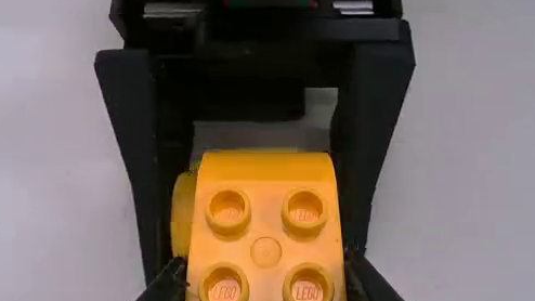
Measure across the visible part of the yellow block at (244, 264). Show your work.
Real span ≈ 3.1 cm
Endpoints: (188, 264), (342, 264)
Span in pixels = 342 − 188 = 154 px
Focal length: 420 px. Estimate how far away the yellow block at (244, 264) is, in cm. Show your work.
Distance from the camera = focal length × real span ÷ span in pixels = 420 × 3.1 ÷ 154 = 8.5 cm
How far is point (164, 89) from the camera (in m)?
0.143
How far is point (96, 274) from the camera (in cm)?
16.0
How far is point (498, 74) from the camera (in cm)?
22.2
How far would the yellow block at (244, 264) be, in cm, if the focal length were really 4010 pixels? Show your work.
Distance from the camera = focal length × real span ÷ span in pixels = 4010 × 3.1 ÷ 154 = 80.7 cm
